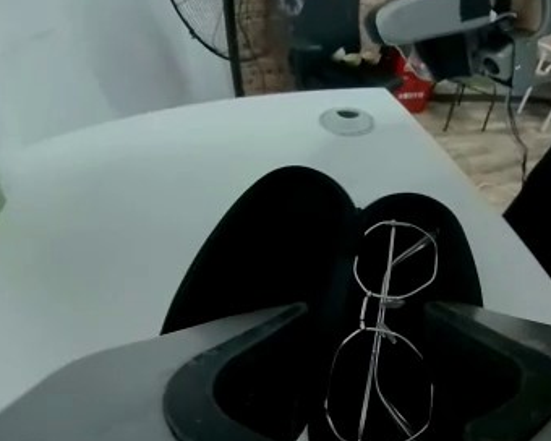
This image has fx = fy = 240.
The distance from the camera to point (136, 180) is 0.235 meters.
From the lens, point (542, 25) is about 0.062 meters away.
From the lens, point (456, 151) is about 1.111 meters away.
